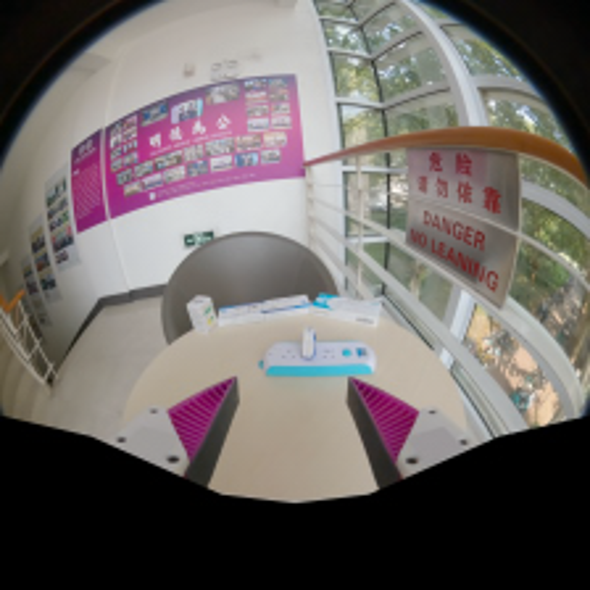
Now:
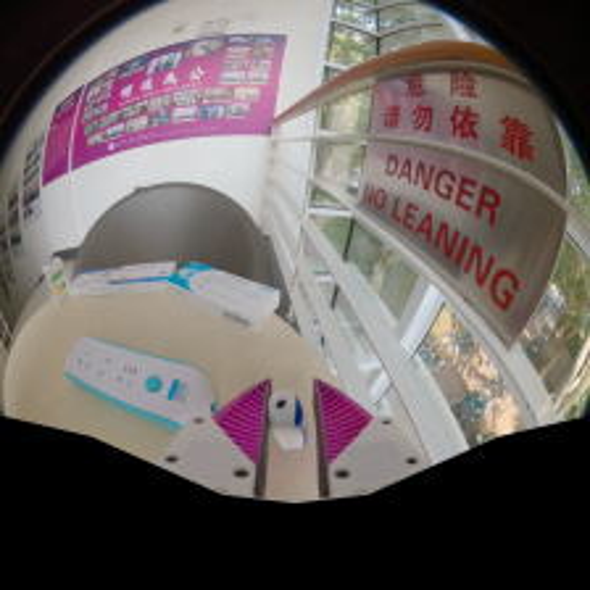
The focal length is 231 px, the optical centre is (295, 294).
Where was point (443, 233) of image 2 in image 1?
[460, 257]
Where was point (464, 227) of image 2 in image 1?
[470, 253]
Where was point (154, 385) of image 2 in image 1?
[347, 353]
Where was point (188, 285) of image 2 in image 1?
[328, 307]
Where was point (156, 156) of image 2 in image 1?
[201, 205]
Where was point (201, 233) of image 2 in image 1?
[278, 273]
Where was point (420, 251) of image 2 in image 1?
[450, 269]
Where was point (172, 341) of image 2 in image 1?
[333, 337]
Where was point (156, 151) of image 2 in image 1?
[200, 200]
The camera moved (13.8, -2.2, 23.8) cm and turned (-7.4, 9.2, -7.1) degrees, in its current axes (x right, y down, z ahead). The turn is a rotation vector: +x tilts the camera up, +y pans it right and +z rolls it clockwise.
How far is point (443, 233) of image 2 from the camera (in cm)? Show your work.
Same point in image 1: (460, 257)
Lens distortion: too large to triangulate
Estimated depth ≈ 23.5 cm
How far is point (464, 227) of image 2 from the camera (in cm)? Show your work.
Same point in image 1: (470, 253)
Lens distortion: too large to triangulate
Estimated depth ≈ 20.1 cm
